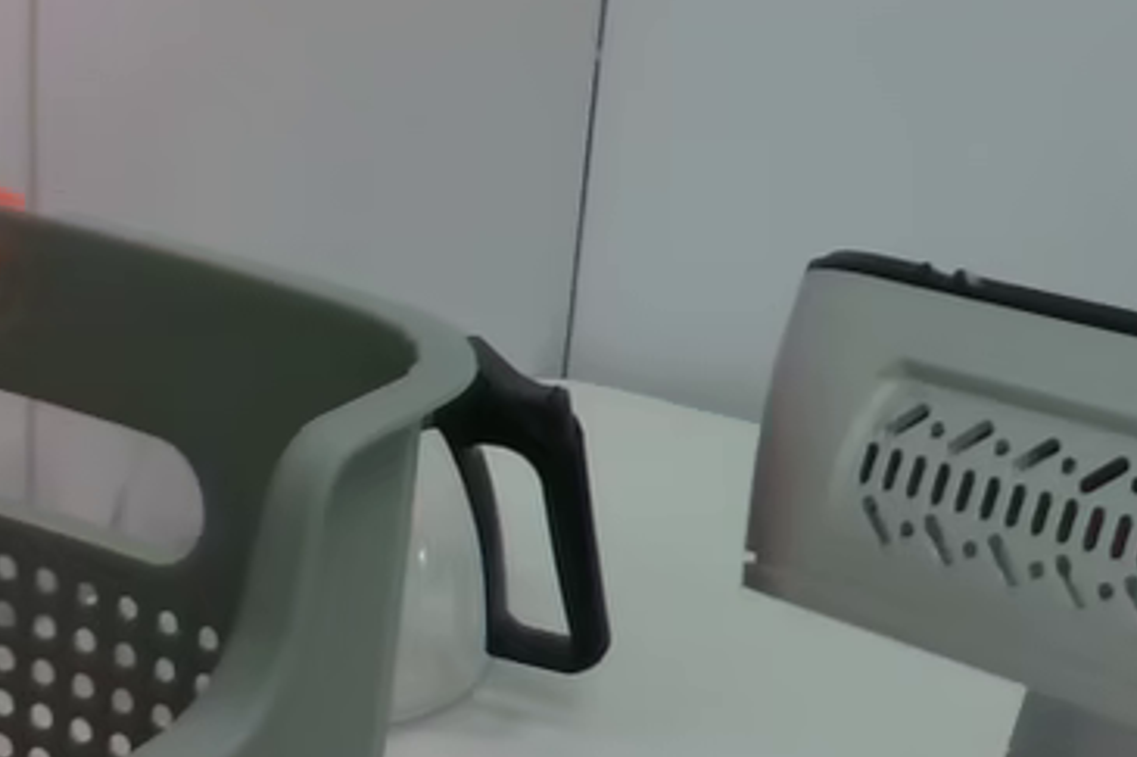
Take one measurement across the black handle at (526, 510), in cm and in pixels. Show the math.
True size ≈ 11.1 cm
Endpoints: (482, 341), (568, 670)
Size in pixels = sqrt((568 - 482)^2 + (670 - 341)^2) = 340 px
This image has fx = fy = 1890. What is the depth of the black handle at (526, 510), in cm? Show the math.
Depth = focal length * true size / size in pixels = 1890 * 11.1 / 340 = 61.7 cm
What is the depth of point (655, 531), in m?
0.788
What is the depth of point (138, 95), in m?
0.629
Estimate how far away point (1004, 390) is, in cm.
25.3
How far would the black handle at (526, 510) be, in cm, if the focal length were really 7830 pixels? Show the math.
Depth = focal length * true size / size in pixels = 7830 * 11.1 / 340 = 255.6 cm
